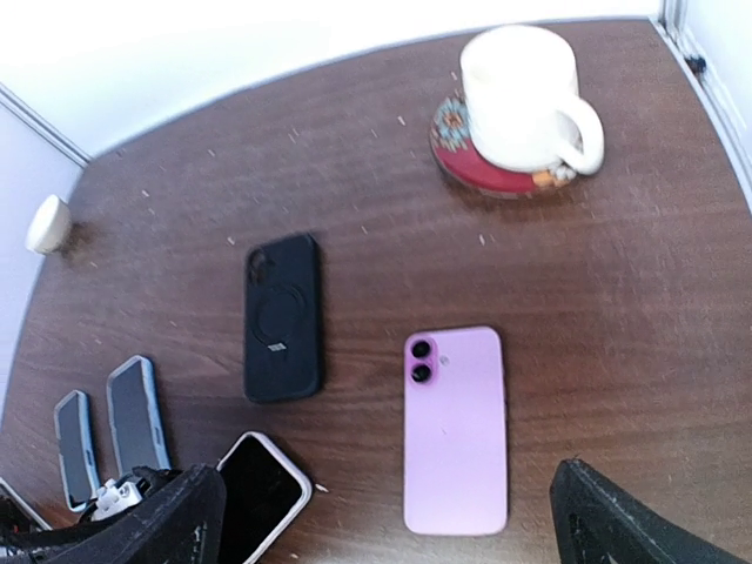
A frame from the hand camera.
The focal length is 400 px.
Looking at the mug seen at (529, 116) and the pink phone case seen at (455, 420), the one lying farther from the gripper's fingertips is the mug.
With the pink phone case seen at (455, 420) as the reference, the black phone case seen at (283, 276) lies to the left in the picture.
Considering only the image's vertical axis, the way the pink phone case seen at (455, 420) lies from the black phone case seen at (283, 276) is down.
